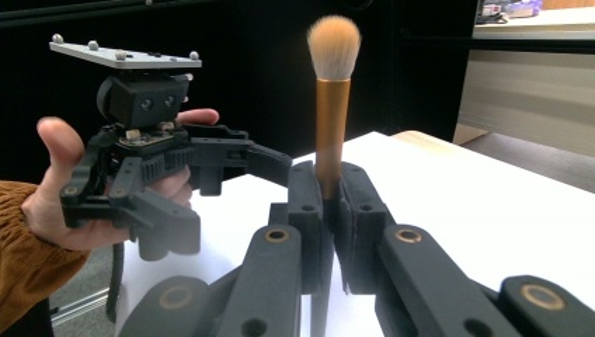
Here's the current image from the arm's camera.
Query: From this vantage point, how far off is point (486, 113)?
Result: 1.529 m.
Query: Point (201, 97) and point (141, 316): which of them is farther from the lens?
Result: Point (201, 97).
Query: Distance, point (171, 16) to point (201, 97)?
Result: 0.291 m.
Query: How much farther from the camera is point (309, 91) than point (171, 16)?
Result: 0.329 m.
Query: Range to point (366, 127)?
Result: 1.634 m.
